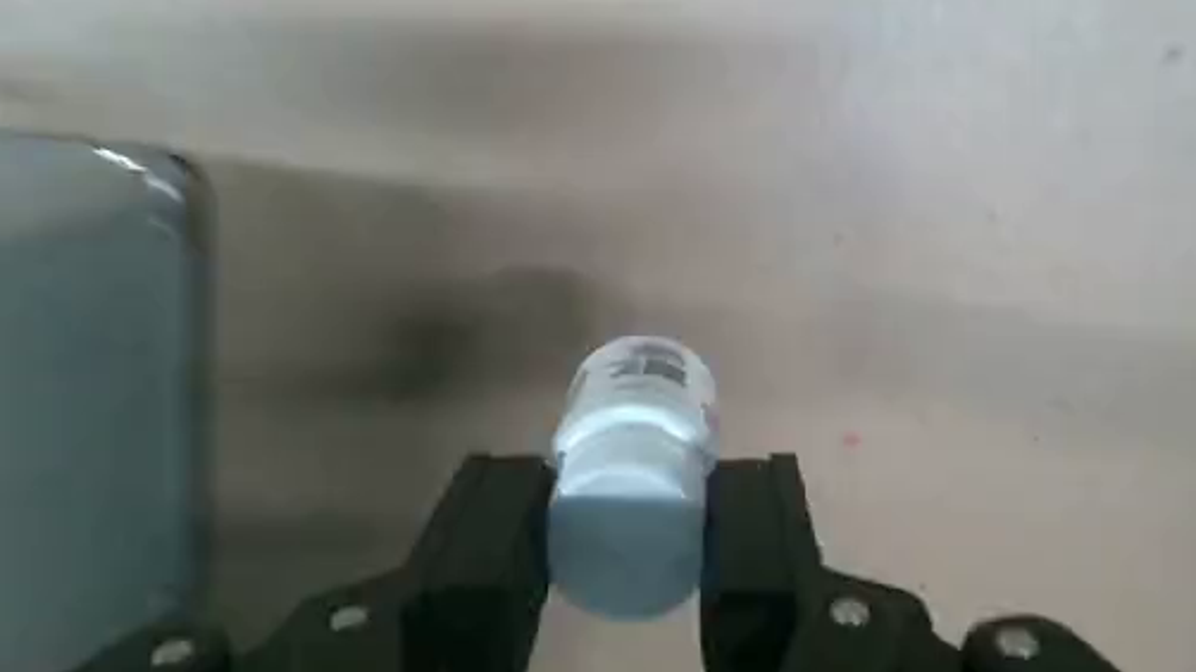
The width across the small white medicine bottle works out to 2.1 centimetres.
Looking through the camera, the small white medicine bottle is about 13.3 centimetres away.
